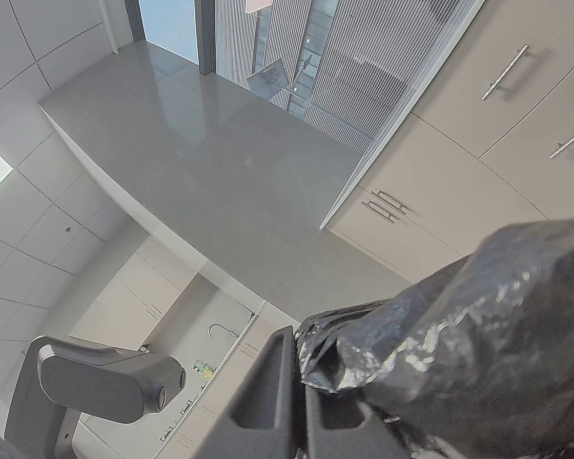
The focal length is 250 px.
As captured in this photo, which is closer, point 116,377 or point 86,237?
point 116,377

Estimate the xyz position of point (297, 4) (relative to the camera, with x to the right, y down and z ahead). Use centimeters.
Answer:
(4.1, -103.3, 89.1)

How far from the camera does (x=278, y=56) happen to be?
3.913 feet

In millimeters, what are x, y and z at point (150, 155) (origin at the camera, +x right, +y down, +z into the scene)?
(-753, -386, 1240)

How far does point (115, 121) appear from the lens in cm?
128.0

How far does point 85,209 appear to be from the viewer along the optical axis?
213.7cm

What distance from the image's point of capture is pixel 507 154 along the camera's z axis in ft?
1.520

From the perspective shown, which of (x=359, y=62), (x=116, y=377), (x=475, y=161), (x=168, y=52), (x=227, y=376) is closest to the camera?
(x=116, y=377)

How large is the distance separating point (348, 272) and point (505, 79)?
97.9 centimetres

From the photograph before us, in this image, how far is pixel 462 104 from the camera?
0.449 meters

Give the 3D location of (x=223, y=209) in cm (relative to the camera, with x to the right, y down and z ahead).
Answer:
(-30.5, -9.1, 119.7)

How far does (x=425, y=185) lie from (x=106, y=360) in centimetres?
81.1

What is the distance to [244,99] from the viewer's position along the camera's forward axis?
148.2 centimetres

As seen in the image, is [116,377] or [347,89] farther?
[347,89]

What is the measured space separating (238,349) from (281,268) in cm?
147.0

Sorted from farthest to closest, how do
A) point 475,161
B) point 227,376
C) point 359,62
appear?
point 227,376
point 359,62
point 475,161

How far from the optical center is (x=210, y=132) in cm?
134.9

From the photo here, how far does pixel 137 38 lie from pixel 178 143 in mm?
1287

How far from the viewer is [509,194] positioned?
541mm

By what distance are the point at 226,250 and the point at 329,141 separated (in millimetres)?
878

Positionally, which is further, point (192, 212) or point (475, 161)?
point (192, 212)

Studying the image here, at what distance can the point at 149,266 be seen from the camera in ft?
8.191

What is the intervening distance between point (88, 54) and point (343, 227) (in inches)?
85.54
